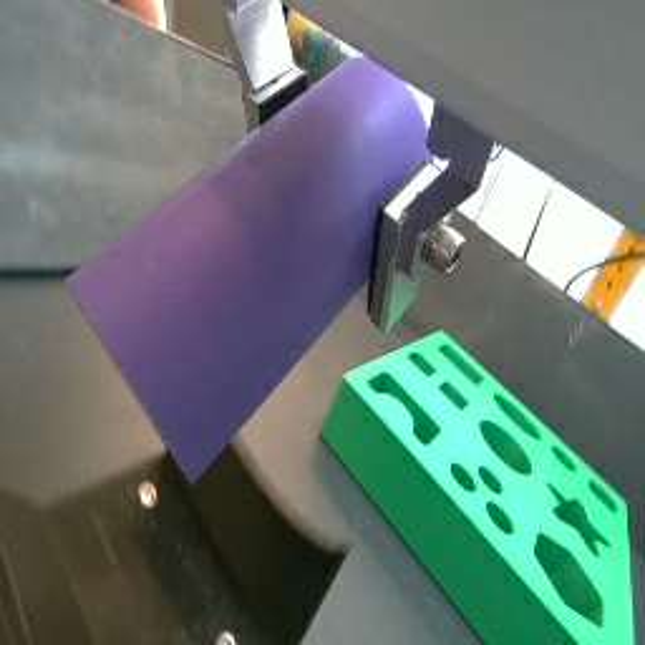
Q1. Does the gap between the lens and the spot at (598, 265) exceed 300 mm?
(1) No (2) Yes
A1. (2)

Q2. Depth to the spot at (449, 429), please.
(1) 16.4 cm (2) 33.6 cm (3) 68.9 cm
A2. (2)

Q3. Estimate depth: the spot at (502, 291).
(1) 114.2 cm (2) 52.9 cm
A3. (2)

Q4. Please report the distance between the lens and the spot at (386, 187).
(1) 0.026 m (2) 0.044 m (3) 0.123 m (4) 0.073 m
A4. (3)

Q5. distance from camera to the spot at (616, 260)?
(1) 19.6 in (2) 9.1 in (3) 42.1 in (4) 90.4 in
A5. (1)

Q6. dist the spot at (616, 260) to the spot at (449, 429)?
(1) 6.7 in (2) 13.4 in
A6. (2)

